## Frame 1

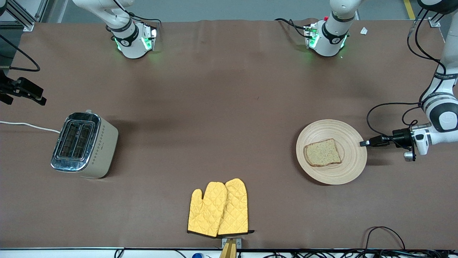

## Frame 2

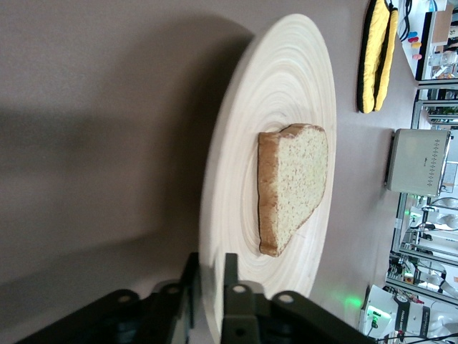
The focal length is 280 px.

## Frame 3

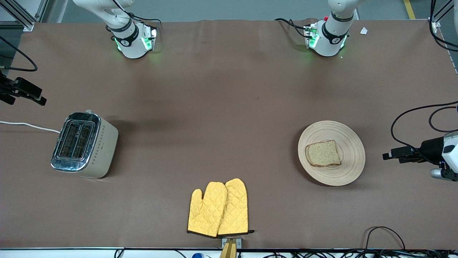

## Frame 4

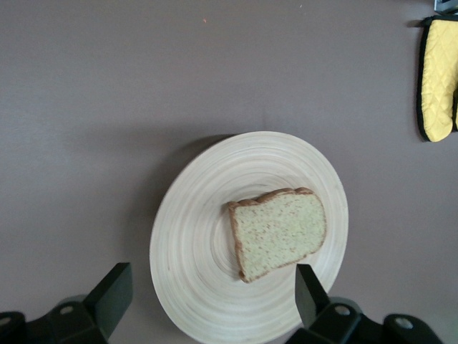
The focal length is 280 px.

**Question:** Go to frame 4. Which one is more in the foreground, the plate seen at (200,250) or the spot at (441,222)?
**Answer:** plate seen at (200,250)

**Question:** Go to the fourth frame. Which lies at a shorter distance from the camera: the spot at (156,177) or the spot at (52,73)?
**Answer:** spot at (52,73)

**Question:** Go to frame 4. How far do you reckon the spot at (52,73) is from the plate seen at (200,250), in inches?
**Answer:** 10.6

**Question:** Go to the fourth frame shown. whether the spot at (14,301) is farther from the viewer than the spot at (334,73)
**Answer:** nope

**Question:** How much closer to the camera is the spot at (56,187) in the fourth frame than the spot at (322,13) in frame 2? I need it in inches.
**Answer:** 3.1

